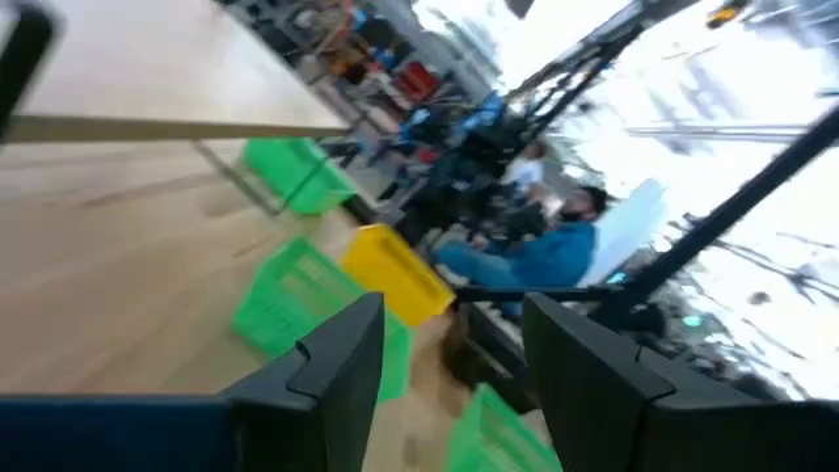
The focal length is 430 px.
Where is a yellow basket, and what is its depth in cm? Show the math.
Position in the image: (383, 262)
Edge pixels: (355, 236), (434, 315)
Apparent size = sqrt((434 - 355)**2 + (315 - 236)**2) = 112 px
Physical size ~ 14.4 cm
Distance from the camera = focal length * physical size / apparent size = 430 * 14.4 / 112 = 55.3 cm
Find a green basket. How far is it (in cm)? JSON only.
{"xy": [304, 290], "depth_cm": 43.5}
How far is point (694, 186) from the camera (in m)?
3.344
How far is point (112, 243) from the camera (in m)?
0.312
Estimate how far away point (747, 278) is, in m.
3.094
